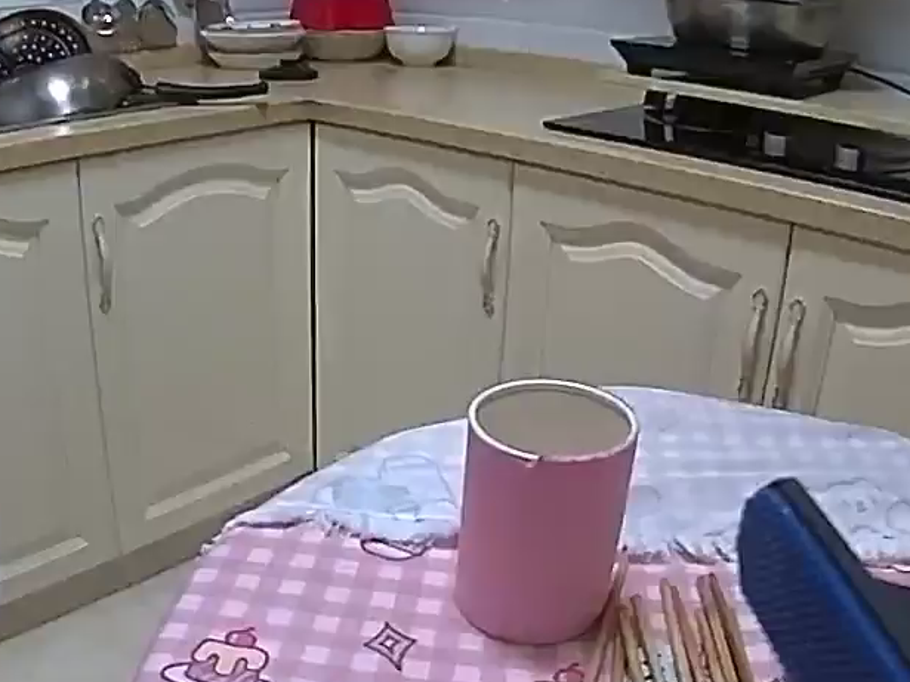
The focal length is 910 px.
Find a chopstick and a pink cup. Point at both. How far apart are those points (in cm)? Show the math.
Chopstick: at (604, 633), depth ≈ 40.9 cm
Pink cup: at (546, 474), depth ≈ 38.1 cm
Offset across the image ≈ 10.1 cm
Depth offset = 40.9 - 38.1 = 2.8 cm
Distance = √(offset across the image² + depth offset²) = √(10.1² + 2.8²) = 10.5 cm
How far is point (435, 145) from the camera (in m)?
1.321
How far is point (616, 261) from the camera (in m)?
1.140
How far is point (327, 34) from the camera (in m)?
1.932
